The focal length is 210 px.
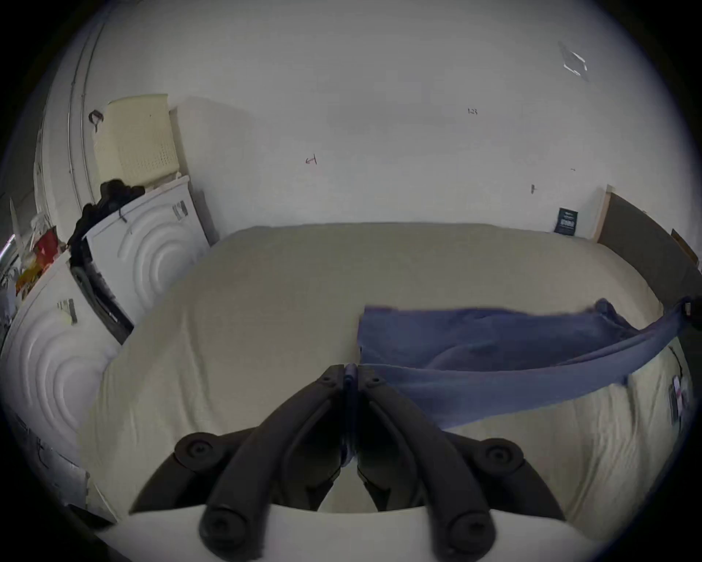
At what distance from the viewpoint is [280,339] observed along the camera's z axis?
14.16 inches

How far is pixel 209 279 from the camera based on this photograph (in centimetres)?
55.3

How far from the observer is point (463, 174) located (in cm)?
67.3

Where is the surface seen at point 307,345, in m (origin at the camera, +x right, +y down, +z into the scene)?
(-0.077, 0.110, 0.347)

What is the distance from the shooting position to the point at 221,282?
53.3cm

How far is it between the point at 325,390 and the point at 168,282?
922mm

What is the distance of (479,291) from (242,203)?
3.341ft

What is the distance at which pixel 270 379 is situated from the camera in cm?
29.3

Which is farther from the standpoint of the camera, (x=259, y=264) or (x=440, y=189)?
(x=440, y=189)

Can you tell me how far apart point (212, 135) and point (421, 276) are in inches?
42.38

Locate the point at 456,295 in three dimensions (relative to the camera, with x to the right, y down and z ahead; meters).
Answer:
(0.225, 0.029, 0.411)

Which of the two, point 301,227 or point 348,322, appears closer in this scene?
point 348,322

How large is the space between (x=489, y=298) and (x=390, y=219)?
0.552 m

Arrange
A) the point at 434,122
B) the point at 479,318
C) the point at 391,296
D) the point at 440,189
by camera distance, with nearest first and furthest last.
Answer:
1. the point at 479,318
2. the point at 391,296
3. the point at 434,122
4. the point at 440,189

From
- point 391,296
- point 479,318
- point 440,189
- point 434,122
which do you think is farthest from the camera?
point 440,189

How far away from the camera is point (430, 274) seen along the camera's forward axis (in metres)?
0.480

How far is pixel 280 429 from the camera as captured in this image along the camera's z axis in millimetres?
57

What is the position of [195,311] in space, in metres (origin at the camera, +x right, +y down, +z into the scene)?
(-0.402, 0.076, 0.435)

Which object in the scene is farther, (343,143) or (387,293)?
(343,143)

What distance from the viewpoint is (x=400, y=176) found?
0.726 metres

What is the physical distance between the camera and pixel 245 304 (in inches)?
17.63

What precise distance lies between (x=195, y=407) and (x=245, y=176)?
911 mm

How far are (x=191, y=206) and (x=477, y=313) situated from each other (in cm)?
114.4
